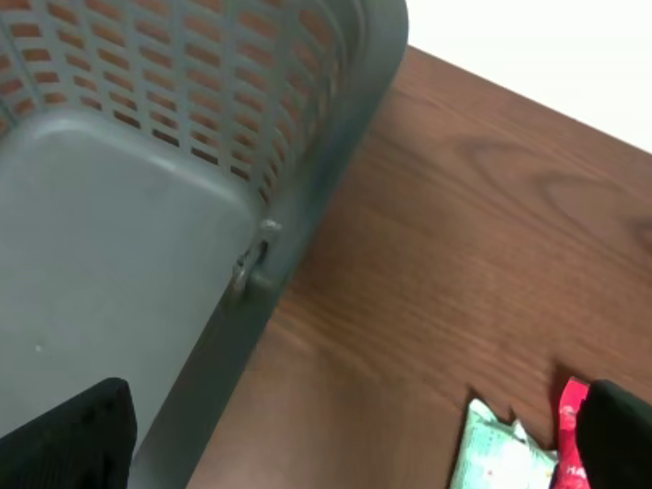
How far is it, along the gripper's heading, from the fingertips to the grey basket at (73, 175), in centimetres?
35.4 centimetres.

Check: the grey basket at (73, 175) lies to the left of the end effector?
Yep.

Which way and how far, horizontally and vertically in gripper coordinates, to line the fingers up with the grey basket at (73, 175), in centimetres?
Left 24.2 centimetres, down 8.9 centimetres.

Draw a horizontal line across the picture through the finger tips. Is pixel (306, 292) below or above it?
Above.

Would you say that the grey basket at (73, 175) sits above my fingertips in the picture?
Yep.

